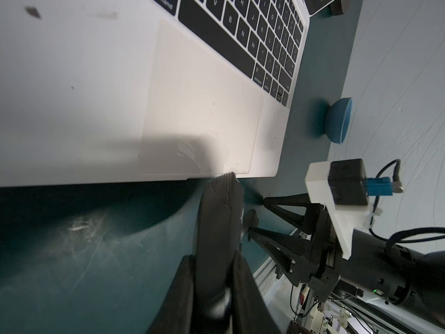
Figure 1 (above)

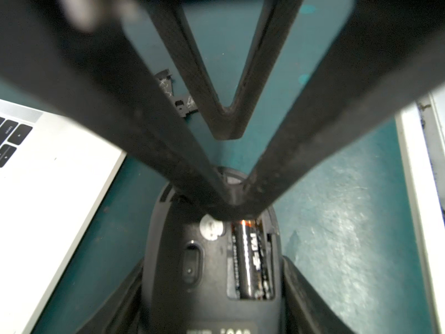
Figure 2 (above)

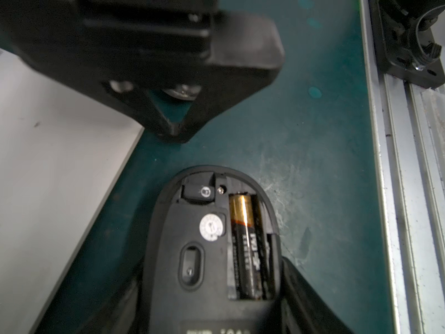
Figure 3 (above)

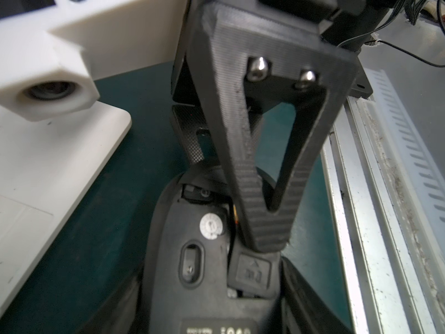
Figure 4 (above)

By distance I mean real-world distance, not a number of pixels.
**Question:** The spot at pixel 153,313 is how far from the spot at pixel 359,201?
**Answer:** 180 millimeters

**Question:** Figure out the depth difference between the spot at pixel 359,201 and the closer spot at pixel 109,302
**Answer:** 106 millimeters

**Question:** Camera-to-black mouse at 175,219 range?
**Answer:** 72 millimeters

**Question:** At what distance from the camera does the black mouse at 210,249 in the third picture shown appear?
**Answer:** 72 millimeters

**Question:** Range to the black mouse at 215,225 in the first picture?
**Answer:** 87 millimeters

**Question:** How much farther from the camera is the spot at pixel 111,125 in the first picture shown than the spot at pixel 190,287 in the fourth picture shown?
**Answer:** 29 millimeters

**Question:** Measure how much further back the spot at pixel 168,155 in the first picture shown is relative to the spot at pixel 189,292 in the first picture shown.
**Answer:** 56 millimeters

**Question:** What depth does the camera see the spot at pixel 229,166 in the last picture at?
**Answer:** 66 millimeters

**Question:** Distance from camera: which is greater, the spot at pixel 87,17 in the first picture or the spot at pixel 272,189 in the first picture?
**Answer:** The spot at pixel 272,189 in the first picture

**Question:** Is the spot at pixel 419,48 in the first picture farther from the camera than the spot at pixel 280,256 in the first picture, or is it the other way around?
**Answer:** The spot at pixel 419,48 in the first picture

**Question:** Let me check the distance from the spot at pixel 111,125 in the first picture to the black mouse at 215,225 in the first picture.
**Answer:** 71 millimeters

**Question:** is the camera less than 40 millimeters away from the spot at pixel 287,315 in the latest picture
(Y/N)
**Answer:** N

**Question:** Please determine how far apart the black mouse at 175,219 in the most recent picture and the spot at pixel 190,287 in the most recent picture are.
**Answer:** 22 millimeters

